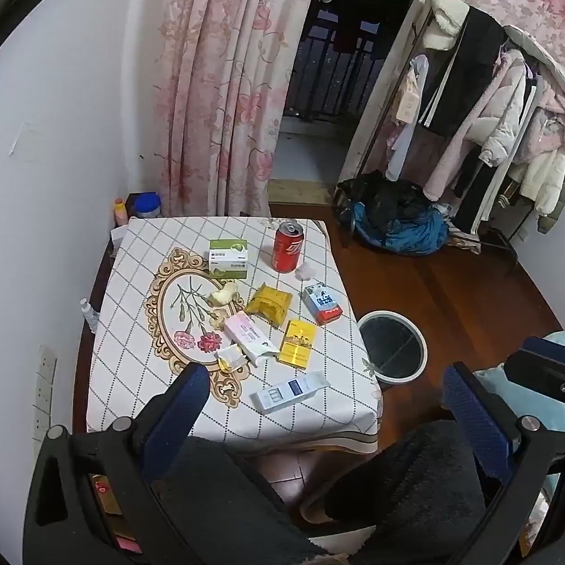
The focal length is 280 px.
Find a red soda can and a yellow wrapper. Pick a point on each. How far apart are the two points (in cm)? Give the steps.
Red soda can: pixel (289, 236), depth ~ 56.5 cm
Yellow wrapper: pixel (269, 302), depth ~ 53.8 cm
Offset across the image ~ 13.7 cm
Depth offset = 56.5 - 53.8 = 2.7 cm
Straight-line distance = sqrt(offset across the image**2 + depth offset**2) = sqrt(13.7**2 + 2.7**2) = 14.0 cm
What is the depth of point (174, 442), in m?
0.070
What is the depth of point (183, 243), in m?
0.596
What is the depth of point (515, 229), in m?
1.803
